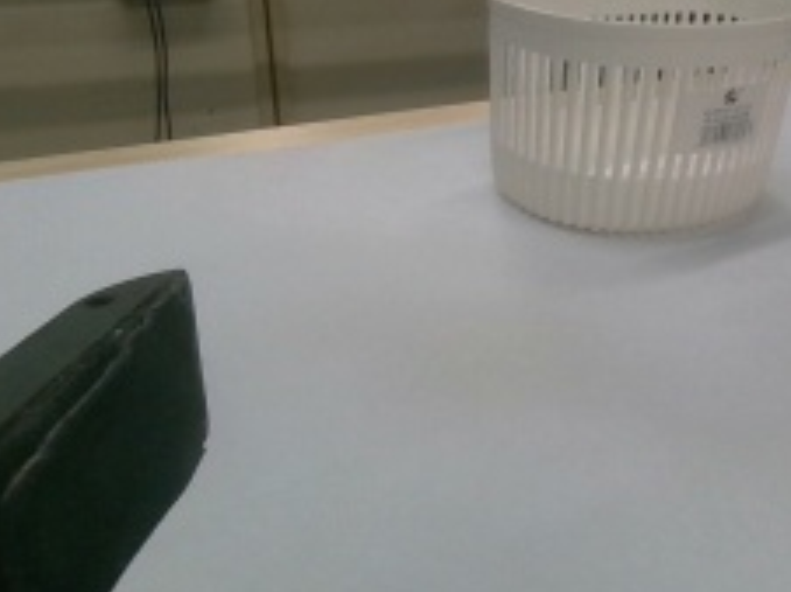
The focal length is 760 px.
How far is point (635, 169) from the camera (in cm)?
34.1
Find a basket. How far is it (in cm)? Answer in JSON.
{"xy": [638, 64], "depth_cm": 31.5}
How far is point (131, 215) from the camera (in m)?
0.365
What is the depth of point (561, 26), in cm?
31.8
